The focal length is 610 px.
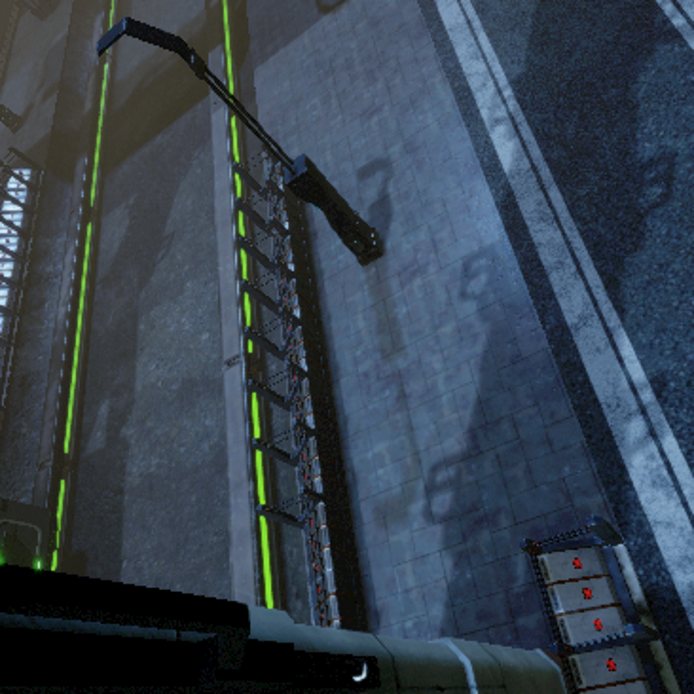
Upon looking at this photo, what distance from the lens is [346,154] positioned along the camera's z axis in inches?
572

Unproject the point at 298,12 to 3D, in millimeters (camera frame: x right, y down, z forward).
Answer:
(-1308, -9527, 18812)

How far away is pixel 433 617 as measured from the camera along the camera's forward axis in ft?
27.5

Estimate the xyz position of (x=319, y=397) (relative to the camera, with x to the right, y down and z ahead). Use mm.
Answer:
(-468, 963, 11002)

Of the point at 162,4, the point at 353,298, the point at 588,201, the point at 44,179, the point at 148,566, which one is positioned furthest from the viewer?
the point at 162,4

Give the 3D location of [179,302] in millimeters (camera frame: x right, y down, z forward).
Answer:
(-4674, -1146, 17726)

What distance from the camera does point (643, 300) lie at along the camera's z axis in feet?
29.0

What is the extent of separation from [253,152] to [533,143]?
9.75 metres

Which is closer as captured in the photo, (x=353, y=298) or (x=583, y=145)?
(x=583, y=145)

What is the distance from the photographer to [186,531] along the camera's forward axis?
44.4 ft

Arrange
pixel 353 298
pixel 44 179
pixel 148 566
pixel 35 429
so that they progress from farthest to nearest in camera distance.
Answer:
pixel 44 179, pixel 35 429, pixel 148 566, pixel 353 298

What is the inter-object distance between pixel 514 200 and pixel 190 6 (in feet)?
69.5

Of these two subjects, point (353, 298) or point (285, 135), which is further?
point (285, 135)

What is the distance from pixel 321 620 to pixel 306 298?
6.42 meters

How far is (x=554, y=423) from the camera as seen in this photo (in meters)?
8.72

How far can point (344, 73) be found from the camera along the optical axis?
1607 centimetres

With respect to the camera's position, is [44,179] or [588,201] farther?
[44,179]

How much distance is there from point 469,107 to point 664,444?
26.9 ft

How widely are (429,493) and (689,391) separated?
13.2ft

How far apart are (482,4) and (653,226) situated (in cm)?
763

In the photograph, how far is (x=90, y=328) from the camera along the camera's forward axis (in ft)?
65.2

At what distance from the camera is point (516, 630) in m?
7.67

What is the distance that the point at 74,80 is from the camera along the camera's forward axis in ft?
94.3
